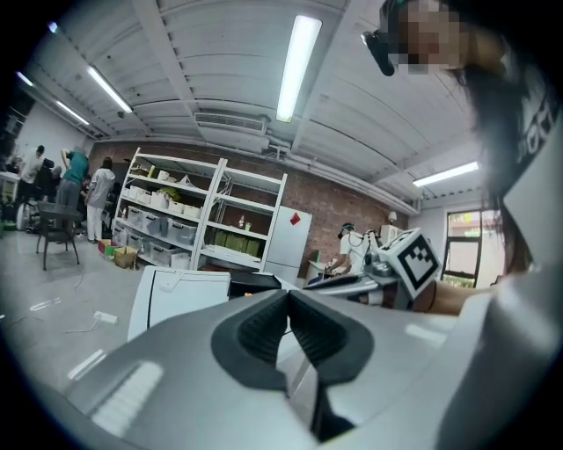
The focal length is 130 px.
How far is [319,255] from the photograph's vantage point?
2.564 m

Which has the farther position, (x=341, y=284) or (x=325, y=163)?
(x=325, y=163)

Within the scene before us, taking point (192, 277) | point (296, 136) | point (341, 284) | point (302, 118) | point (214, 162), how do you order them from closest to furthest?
1. point (341, 284)
2. point (192, 277)
3. point (302, 118)
4. point (296, 136)
5. point (214, 162)

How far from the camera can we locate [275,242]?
1.957 m

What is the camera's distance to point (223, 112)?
5.806ft

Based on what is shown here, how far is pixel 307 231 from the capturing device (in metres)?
2.038

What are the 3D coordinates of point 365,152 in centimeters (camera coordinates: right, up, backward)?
(150.2, 138.2, -209.7)

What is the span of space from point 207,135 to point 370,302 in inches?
125.16

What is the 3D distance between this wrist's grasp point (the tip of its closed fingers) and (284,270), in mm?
1956

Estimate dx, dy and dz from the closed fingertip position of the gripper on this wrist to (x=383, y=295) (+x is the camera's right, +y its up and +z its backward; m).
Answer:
(0.122, -0.041, -0.032)

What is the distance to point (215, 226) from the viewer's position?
1.830m

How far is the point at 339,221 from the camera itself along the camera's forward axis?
2.833m

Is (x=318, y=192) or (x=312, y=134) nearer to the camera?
(x=312, y=134)

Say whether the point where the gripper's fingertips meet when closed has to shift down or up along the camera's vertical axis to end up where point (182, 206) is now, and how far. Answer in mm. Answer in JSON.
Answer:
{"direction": "up", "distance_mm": 341}

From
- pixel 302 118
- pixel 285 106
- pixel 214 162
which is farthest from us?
pixel 214 162

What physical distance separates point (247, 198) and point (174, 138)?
2.382 metres

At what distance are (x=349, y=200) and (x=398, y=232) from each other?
1590 mm

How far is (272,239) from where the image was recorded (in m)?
1.951

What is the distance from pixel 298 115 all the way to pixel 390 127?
4.595ft

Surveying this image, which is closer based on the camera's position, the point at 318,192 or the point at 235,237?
the point at 235,237

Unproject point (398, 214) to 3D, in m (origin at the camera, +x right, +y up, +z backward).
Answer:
(3.308, 0.341, -3.188)

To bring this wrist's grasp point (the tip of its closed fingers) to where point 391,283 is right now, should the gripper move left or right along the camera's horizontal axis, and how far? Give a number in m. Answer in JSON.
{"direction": "right", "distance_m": 0.128}

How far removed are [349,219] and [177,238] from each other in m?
3.337

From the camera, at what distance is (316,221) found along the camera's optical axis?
2742mm

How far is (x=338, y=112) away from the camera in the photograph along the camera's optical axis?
147.7cm

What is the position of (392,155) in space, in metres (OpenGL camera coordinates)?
(1.969, 1.301, -1.880)

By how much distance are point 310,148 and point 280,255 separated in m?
2.161
